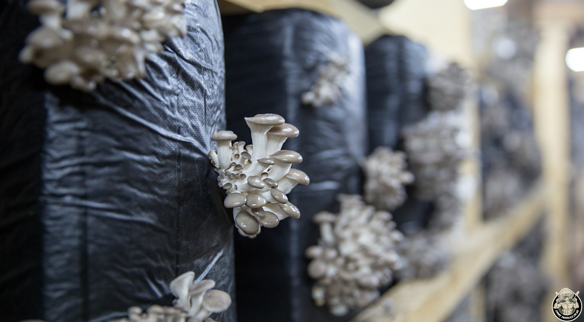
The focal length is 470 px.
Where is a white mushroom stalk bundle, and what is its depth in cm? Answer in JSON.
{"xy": [352, 255], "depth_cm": 69.0}
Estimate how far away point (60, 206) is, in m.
0.40
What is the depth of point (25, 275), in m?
0.41
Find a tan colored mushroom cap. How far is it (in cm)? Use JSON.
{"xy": [266, 119], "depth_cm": 45.0}
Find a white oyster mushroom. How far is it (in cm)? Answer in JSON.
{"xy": [258, 173], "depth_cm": 47.4}
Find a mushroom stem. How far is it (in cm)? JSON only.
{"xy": [259, 140], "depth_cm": 48.0}
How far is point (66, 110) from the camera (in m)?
0.40
